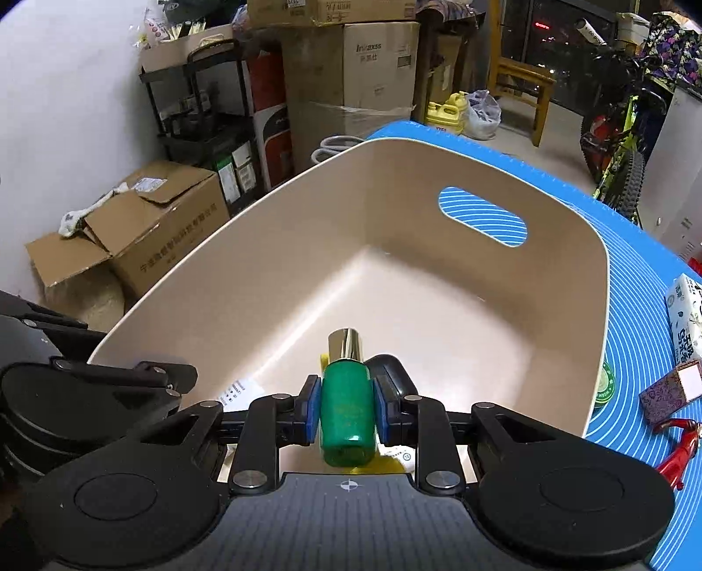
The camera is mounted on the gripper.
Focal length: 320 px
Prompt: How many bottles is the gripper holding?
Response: One.

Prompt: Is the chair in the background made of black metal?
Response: No, it's brown wood.

Prompt: Who is nearer to the camera, the green bottle at (x=346, y=408) or pixel (x=514, y=382)?
Response: green bottle at (x=346, y=408)

Prompt: Give me the range from the camera to the round green lid at (x=605, y=382). Answer in centimeters. Leave out the unit.
Response: 21.4

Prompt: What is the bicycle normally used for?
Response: Riding from place to place.

